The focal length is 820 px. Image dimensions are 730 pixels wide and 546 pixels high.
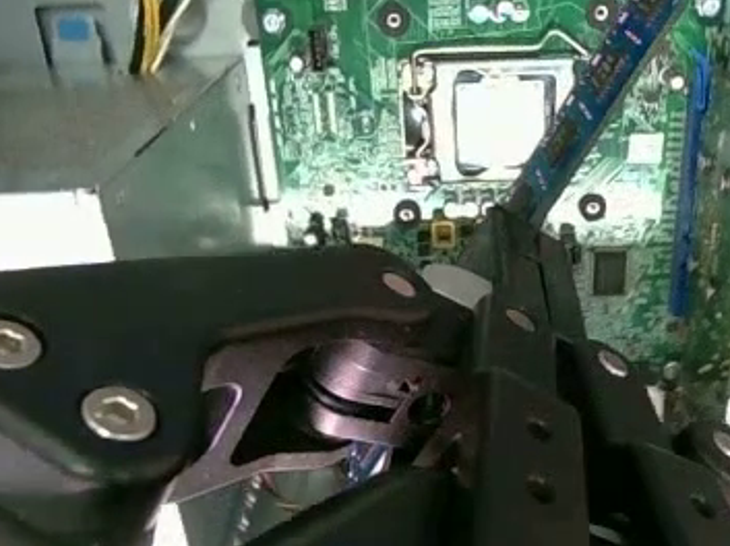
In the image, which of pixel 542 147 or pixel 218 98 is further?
pixel 218 98

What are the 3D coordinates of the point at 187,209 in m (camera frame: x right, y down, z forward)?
(-0.051, -0.018, 0.247)

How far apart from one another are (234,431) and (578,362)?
0.055m

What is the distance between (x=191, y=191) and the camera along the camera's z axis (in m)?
0.253

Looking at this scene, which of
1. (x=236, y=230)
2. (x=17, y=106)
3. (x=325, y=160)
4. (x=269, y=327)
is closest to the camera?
(x=269, y=327)

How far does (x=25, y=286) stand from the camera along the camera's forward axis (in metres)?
0.087

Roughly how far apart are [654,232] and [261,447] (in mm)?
258

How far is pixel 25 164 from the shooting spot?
210 mm

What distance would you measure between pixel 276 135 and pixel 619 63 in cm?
17.3

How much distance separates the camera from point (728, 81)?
27.1 centimetres

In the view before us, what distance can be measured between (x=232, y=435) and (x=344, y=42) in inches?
9.07

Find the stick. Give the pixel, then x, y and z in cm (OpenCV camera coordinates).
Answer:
(623, 52), at (5.7, -4.8, 17.7)

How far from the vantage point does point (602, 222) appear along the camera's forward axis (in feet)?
1.076

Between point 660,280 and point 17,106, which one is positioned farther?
point 660,280

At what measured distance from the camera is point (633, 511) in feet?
0.310

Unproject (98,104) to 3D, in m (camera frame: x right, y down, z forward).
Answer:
(-0.082, -0.052, 0.267)

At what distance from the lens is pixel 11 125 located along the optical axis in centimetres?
25.2

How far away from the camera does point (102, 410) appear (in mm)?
76
